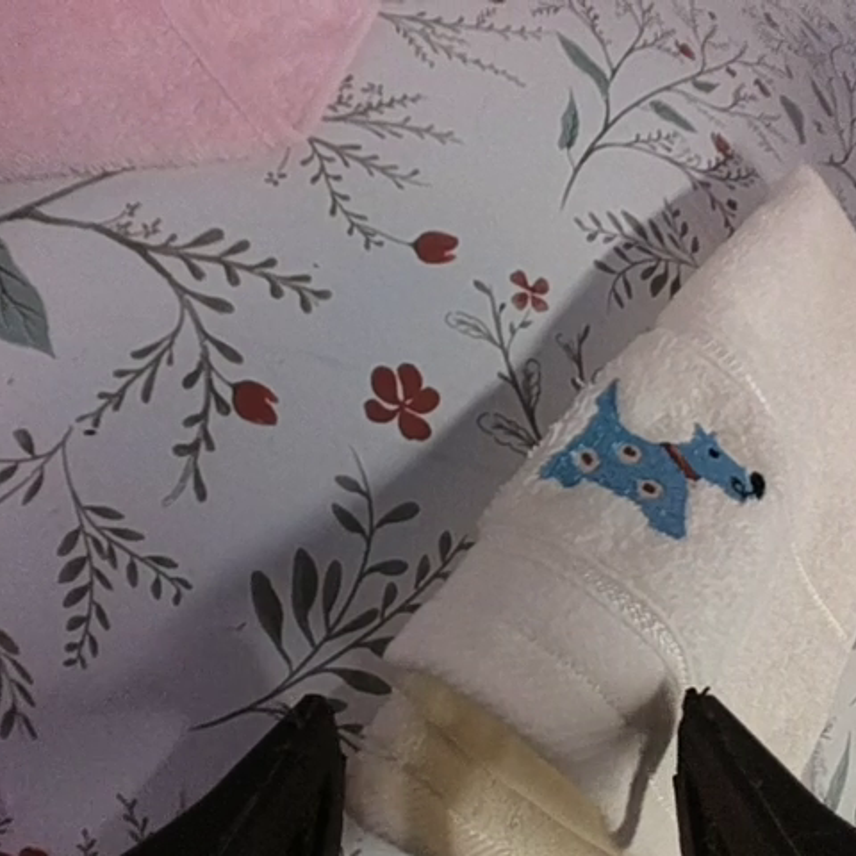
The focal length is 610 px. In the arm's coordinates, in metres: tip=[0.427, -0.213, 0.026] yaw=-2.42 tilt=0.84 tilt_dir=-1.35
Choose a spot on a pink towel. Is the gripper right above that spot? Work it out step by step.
Pink towel: at (56, 84)
Where the gripper would land: (510, 726)
Gap right in the image ≈ -0.102 m
Gap up in the image ≈ 0.118 m
Image right, in the arm's axes = (cos(yaw), sin(yaw)) = (cos(-2.42), sin(-2.42)) = (-0.751, -0.661)
Image up, in the arm's axes = (-sin(yaw), cos(yaw)) = (0.661, -0.751)
Move = gap right × image right + gap up × image up = -0.102 × (-0.751, -0.661) + 0.118 × (0.661, -0.751) = (0.155, -0.021) m
New position = tip + move = (0.427, -0.213) + (0.155, -0.021) = (0.582, -0.234) m
Distance to move = √(0.155² + (-0.021)²) = 0.156 m
Lined up (within 0.02 m)? 0.156 ≥ 0.02, so no
